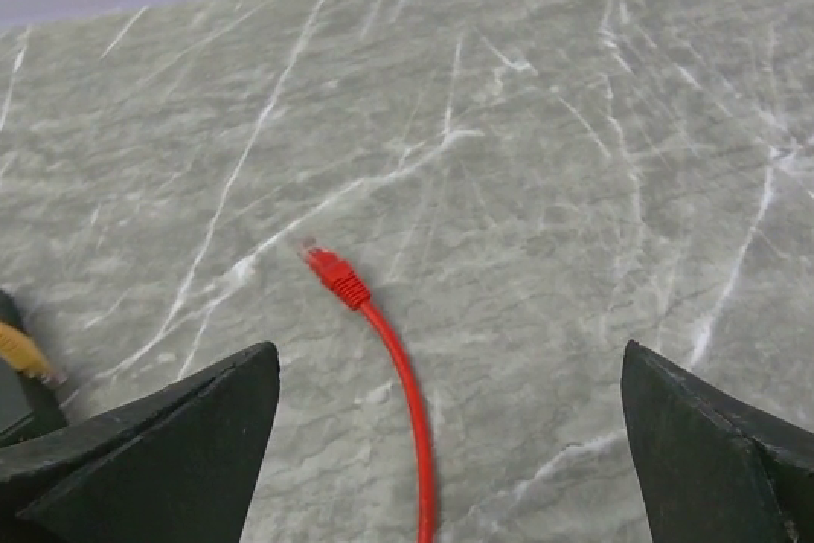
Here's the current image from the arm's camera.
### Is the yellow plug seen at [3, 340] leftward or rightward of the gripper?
Going by the photo, left.

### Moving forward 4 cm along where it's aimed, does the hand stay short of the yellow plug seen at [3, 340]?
yes

